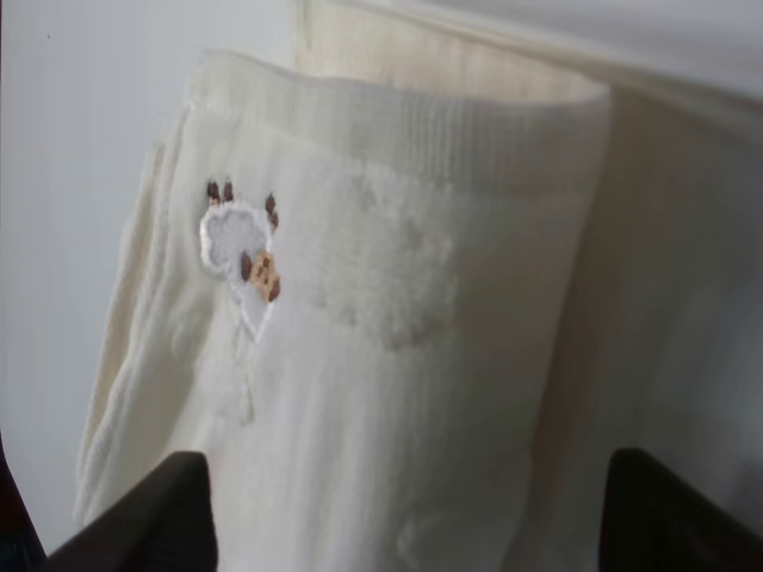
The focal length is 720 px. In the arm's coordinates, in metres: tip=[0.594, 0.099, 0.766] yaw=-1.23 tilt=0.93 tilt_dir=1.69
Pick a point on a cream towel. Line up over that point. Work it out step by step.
Cream towel: pixel (394, 359)
Where the gripper would land: (399, 469)
Offset right in the picture ≈ -0.001 m
Offset up in the picture ≈ 0.019 m
Picture right, in the arm's axes = (cos(yaw), sin(yaw)) = (cos(-1.23), sin(-1.23)) = (0.334, -0.942)
Picture up, in the arm's axes = (-sin(yaw), cos(yaw)) = (0.942, 0.334)
Move = offset right × picture right + offset up × picture up = -0.001 × (0.334, -0.942) + 0.019 × (0.942, 0.334) = (0.018, 0.007) m
New position = tip + move = (0.594, 0.099) + (0.018, 0.007) = (0.612, 0.106) m
Distance to move = √(0.018² + 0.007²) = 0.019 m
Lined up before the move (within 0.02 m)? 0.019 < 0.02, so yes
